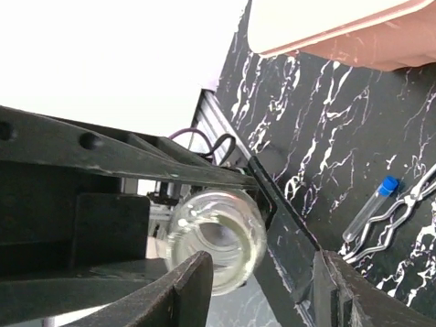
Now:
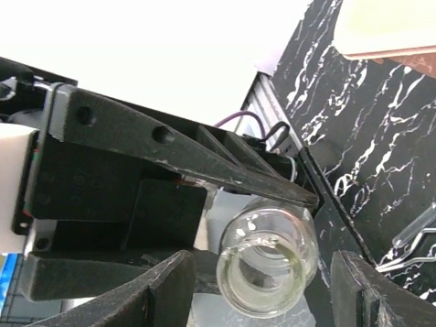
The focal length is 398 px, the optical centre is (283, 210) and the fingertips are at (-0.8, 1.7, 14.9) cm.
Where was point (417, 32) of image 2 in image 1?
[317, 19]
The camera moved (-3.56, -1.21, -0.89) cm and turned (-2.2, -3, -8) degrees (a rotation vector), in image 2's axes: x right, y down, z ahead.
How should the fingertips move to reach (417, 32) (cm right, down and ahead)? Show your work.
In image 1: (317, 19)
Lens distortion: small
With the camera's turn undone = (317, 19) rotated by (2.2, 3, 8) degrees = (367, 7)
Parallax in x = 367 - 417 = -50 px
Pixels from centre = 367 - 283 = 84 px
Depth = (focal length * move right - pixels from centre * move ahead) / parallax = (398 * (-3.56) - 84 * (-0.89)) / (-50) = (-1416.88 - (-74.76)) / (-50) = -1342.12 / (-50) = 26.8 cm
Right of the camera = (x - centre x) * depth / focal length = (417 - 283) * 26.8 / 398 = 9.0 cm
Down from the camera = (y - centre y) * depth / focal length = (32 - 210) * 26.8 / 398 = -12.0 cm
From the fingertips = (right, down, depth) - fingertips = (9.0, -12.0, 26.8) - (-0.8, 1.7, 14.9) = (9.8, -13.7, 11.9) cm
Is that point where the fingertips would close? no
